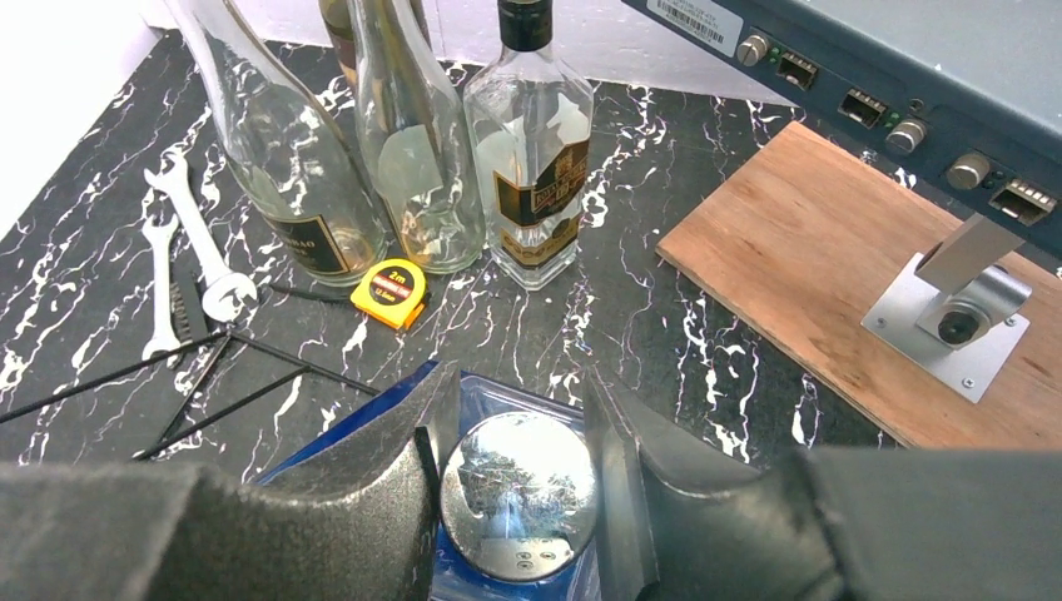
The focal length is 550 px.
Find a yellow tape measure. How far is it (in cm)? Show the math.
Pixel: (388, 294)
Edges: (376, 319), (413, 263)
Size in the image = sqrt((413 - 376)**2 + (319 - 263)**2) = 67 px
Actual size ~ 5.8 cm
Depth = focal length * actual size / size in the image = 550 * 5.8 / 67 = 47.6 cm
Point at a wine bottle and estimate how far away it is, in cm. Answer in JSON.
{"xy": [529, 97], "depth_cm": 31.7}
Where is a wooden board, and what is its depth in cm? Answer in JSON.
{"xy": [794, 244], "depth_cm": 49.0}
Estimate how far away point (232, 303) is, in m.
0.488
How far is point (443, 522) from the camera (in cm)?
11.1
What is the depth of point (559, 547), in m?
0.112
